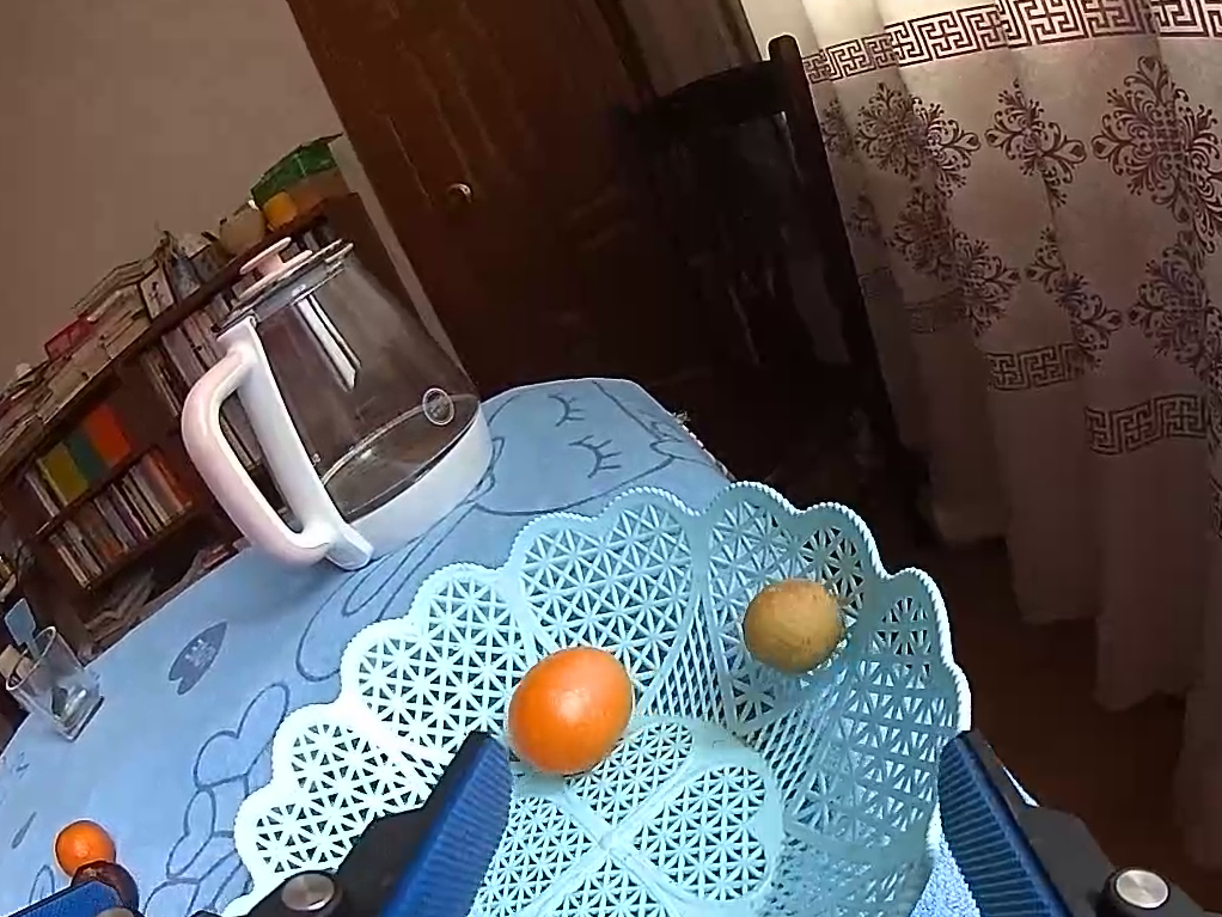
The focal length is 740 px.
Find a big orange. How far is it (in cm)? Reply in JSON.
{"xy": [569, 708], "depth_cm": 22.4}
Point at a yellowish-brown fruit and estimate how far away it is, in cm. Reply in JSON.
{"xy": [795, 627], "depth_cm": 20.1}
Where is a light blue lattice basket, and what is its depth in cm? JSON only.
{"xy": [676, 912], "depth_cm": 18.2}
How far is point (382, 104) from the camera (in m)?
1.53
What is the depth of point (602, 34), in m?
1.57
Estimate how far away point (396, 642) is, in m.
0.25
